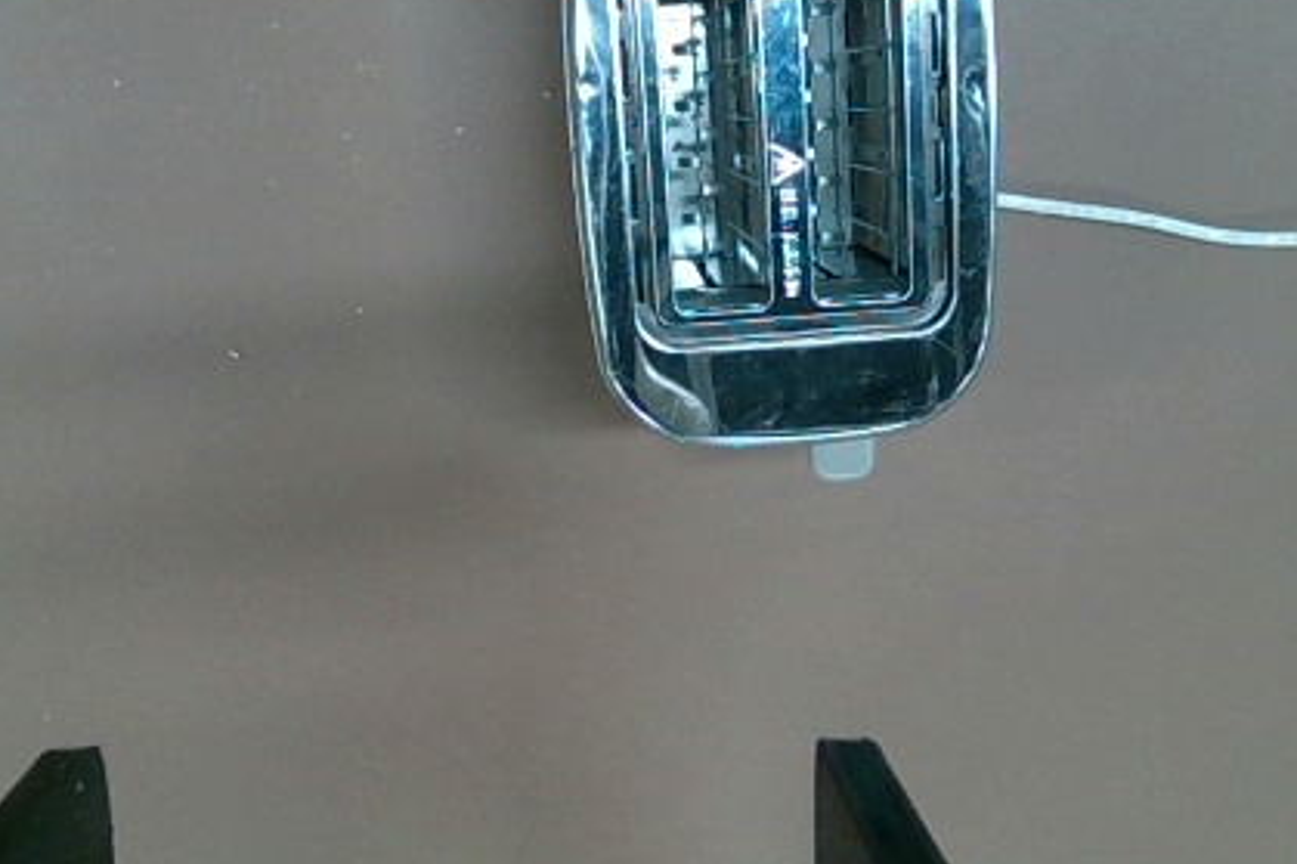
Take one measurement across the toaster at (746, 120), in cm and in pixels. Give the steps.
True size: about 15.5 cm
Opposite edges: (571, 130), (995, 108)
Apparent size = sqrt((995 - 571)^2 + (130 - 108)^2) = 425 px
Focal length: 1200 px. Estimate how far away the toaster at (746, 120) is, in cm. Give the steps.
Depth = focal length * true size / apparent size = 1200 * 15.5 / 425 = 43.8 cm
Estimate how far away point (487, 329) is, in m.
0.644
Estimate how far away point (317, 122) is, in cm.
62.8
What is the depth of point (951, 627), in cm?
66.0
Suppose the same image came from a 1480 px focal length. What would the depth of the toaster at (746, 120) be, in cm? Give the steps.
Depth = focal length * true size / apparent size = 1480 * 15.5 / 425 = 54.0 cm
